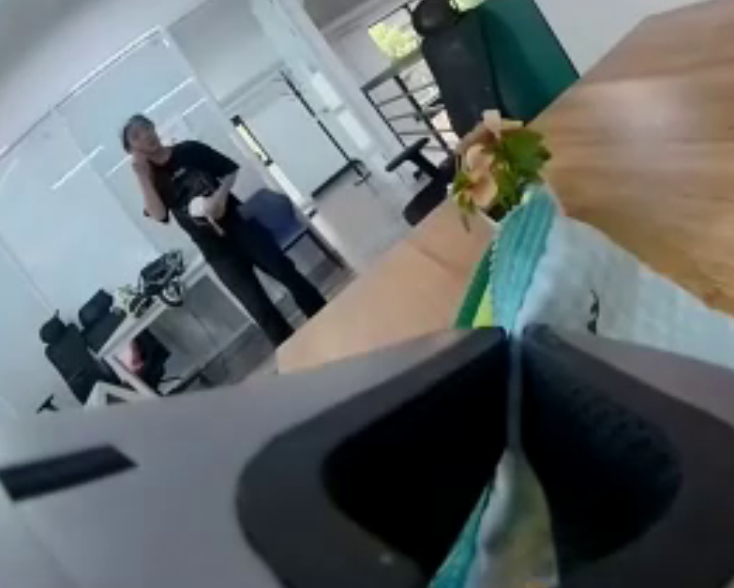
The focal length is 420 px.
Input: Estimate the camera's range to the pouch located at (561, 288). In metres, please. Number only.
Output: 0.12
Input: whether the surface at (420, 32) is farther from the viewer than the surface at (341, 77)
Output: no
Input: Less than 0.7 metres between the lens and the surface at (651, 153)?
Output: yes
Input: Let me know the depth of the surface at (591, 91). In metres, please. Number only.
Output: 0.59
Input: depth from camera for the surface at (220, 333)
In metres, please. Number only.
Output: 3.54
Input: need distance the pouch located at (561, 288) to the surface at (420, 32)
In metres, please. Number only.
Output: 1.81
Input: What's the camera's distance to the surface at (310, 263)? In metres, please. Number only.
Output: 3.93
